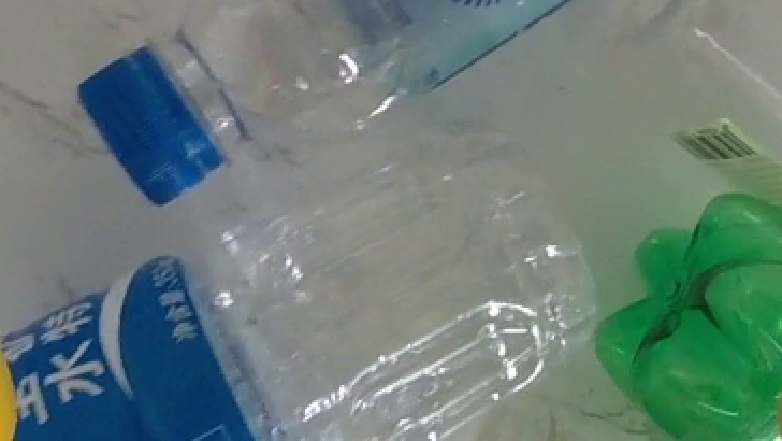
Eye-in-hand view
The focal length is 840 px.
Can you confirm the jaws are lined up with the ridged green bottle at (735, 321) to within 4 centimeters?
no
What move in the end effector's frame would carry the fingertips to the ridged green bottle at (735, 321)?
right by 7.4 centimeters, down by 5.8 centimeters, forward by 7.1 centimeters
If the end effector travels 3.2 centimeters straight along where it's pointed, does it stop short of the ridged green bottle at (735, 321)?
yes
